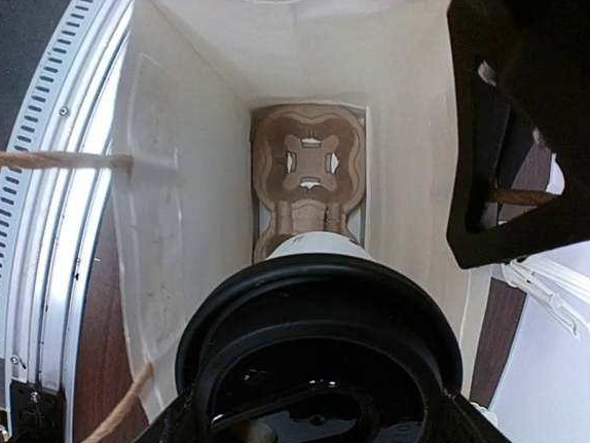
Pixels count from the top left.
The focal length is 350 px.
Prompt: Can you tell how far the point at 86,45 is from the camera in cm?
Response: 29

Prompt: For the log: distance between the point at 285,157 and the point at 86,45 in cm?
Response: 25

Prompt: At what distance from the camera does the point at 428,378 appear in cm?
Response: 8

Prompt: please estimate depth for the point at 285,157
(in cm)
Response: 33

